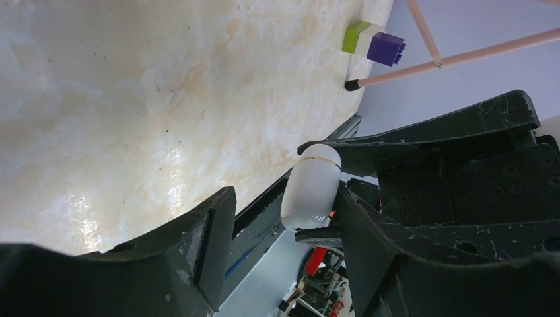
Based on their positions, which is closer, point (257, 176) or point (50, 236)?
point (50, 236)

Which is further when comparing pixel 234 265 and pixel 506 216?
pixel 234 265

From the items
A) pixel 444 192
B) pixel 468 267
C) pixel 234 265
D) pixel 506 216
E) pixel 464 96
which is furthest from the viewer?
pixel 464 96

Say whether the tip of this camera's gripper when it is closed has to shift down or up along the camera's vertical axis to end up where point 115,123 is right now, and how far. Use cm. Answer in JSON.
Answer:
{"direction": "up", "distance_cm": 3.8}

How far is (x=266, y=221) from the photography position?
1.441ft

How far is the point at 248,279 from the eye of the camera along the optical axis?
0.47m

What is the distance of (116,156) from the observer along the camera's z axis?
163 millimetres

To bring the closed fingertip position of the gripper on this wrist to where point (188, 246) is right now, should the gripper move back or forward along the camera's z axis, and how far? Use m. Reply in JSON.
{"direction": "back", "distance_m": 0.068}

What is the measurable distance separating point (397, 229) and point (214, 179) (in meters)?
0.20

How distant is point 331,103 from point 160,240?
447mm

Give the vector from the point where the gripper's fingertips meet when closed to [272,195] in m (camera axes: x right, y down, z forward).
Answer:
(-0.019, 0.037, 0.290)

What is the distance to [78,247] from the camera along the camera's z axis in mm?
166

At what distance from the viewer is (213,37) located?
191 mm

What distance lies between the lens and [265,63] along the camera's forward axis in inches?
10.21

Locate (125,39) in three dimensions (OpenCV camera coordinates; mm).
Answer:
(-79, -59, 140)

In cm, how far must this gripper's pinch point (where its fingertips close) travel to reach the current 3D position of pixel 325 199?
2.4

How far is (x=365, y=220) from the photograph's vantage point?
0.10 metres

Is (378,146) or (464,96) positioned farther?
(464,96)

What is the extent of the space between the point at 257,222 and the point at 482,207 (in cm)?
30.1

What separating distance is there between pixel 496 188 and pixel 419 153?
42 mm

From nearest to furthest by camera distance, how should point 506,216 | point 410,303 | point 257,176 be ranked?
point 410,303
point 506,216
point 257,176

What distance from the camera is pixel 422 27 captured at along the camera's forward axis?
0.40 meters

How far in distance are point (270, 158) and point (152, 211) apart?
0.18 meters

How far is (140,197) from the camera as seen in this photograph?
0.19 metres

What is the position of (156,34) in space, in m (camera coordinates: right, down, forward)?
(-0.069, -0.067, 0.153)

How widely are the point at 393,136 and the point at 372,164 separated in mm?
29

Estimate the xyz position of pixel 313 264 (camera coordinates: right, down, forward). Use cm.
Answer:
(9.8, 36.1, 97.1)
